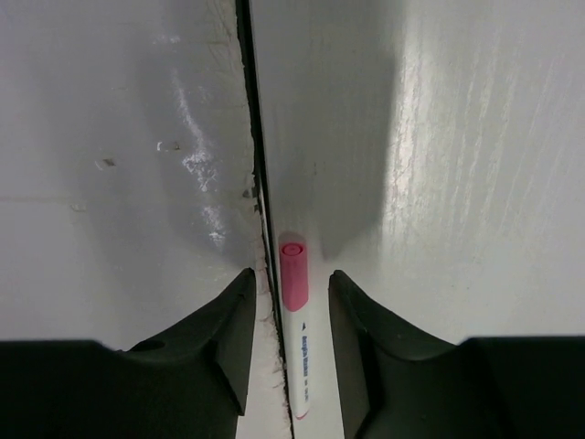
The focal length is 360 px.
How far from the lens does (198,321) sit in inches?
3.54

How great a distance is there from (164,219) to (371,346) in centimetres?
10.9

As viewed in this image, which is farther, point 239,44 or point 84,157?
point 84,157

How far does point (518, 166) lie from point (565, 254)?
48 mm

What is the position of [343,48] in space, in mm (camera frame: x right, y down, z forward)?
(14, -56, 113)

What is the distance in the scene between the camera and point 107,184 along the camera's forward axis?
0.469 feet

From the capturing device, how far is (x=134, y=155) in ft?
0.444

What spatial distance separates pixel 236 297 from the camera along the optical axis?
0.352 ft

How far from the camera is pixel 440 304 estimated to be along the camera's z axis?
0.166 metres

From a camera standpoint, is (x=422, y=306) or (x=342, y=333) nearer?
(x=342, y=333)

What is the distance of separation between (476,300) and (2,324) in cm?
25.0

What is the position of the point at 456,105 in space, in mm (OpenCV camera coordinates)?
(52, -39, 119)

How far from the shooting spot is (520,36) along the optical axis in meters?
0.107

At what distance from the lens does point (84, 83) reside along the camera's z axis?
122mm

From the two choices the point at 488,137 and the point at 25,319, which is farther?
the point at 25,319

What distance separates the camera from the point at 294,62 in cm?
11.7

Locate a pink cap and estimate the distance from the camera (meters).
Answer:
(293,276), 0.162 meters

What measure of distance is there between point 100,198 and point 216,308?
0.274ft
